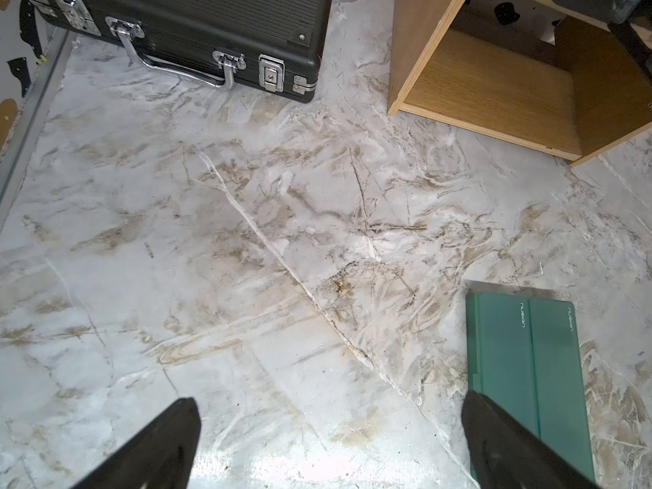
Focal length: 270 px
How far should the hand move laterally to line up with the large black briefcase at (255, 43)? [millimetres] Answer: For the large black briefcase at (255, 43): 77mm to the left.
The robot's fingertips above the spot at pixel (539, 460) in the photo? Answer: Yes.
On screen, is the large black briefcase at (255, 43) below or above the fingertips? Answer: In the photo, the large black briefcase at (255, 43) is above the fingertips.
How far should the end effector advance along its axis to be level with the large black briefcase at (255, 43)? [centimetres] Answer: 27.8cm more.
